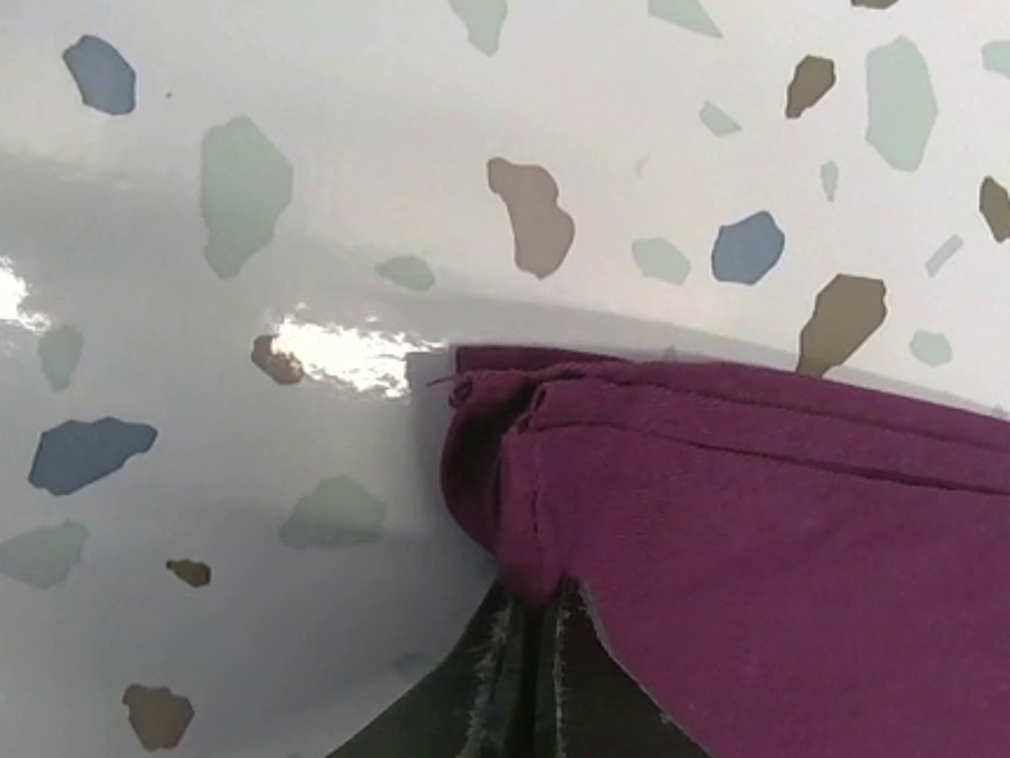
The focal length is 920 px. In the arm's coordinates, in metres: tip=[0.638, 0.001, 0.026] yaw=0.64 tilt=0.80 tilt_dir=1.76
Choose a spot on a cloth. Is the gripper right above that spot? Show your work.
Cloth: at (865, 590)
Spot straight below the gripper: (537, 580)
Offset right in the image: about 0.069 m
Offset up in the image: about -0.010 m
Image right, in the arm's axes = (cos(yaw), sin(yaw)) = (cos(0.64), sin(0.64)) = (0.802, 0.597)
Image up, in the arm's axes = (-sin(yaw), cos(yaw)) = (-0.597, 0.802)
Move = offset right * image right + offset up * image up = 0.069 * (0.802, 0.597) + (-0.010) * (-0.597, 0.802) = (0.061, 0.033) m
Target = tip + move = (0.638, 0.001) + (0.061, 0.033) = (0.699, 0.034) m
Distance to move = sqrt(0.061^2 + 0.033^2) = 0.069 m
Lined up (within 0.02 m)? 0.069 >= 0.02, so no
